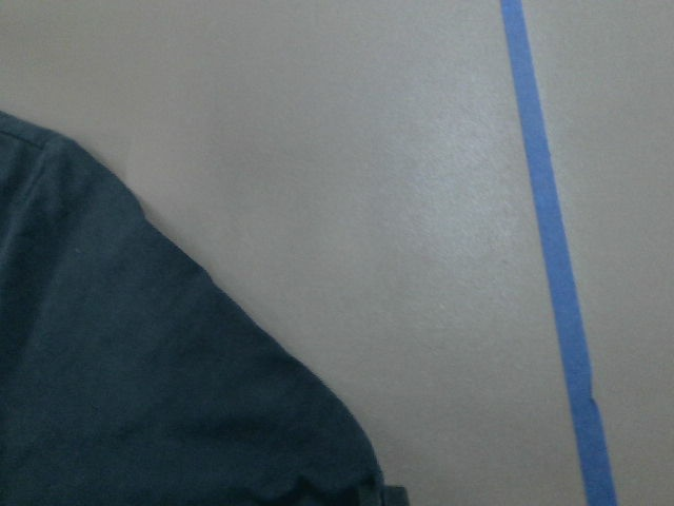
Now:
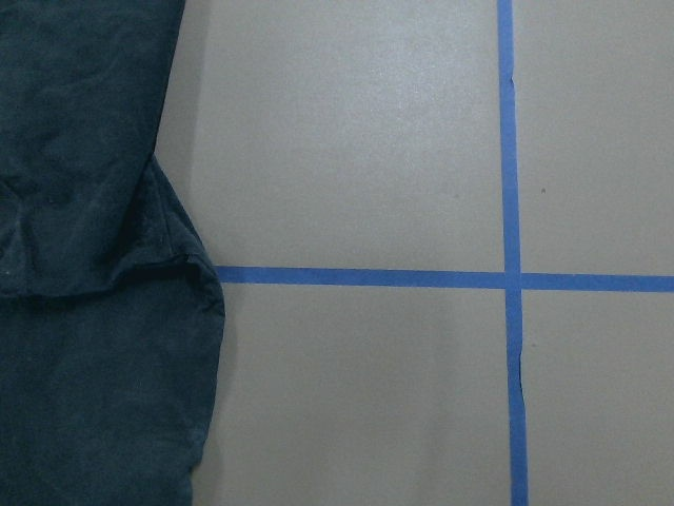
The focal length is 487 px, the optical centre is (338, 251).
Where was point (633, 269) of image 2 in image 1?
out of view
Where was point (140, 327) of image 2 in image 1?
out of view
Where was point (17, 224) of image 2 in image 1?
out of view
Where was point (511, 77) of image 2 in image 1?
[588, 391]
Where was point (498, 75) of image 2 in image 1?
[563, 388]
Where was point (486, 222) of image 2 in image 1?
out of view
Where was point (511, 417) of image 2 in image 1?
out of view
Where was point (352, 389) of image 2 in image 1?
out of view
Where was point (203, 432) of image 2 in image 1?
out of view
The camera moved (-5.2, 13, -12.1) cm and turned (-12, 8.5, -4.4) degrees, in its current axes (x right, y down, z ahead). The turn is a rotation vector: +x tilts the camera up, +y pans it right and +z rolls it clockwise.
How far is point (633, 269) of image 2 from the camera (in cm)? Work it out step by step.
In image 1: out of view, so can't triangulate
Depth by eye ≈ 29.6 cm
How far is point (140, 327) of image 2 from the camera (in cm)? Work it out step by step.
In image 1: out of view, so can't triangulate
Depth by eye ≈ 27.8 cm
